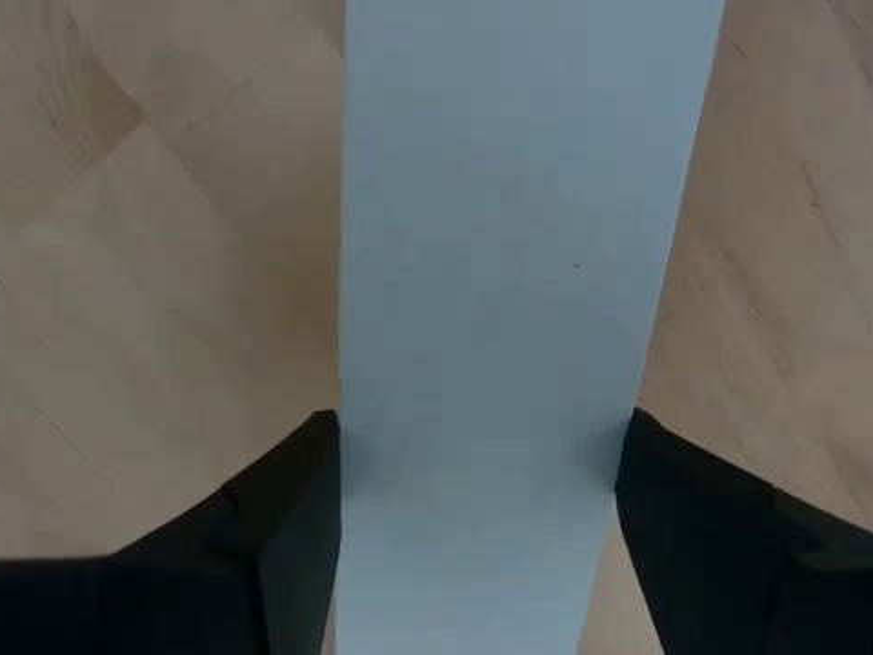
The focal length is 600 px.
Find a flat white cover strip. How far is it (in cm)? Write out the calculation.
Pixel: (513, 237)
Endpoints: (341, 323), (652, 330)
Span in pixels = √((652 - 341)² + (330 - 323)²) = 311 px
Actual span ≈ 4.8 cm
Distance from the camera = focal length × actual span / span in pixels = 600 × 4.8 / 311 = 9.3 cm
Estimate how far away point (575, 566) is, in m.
0.10
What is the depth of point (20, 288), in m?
0.15
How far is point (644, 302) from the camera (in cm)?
9.0
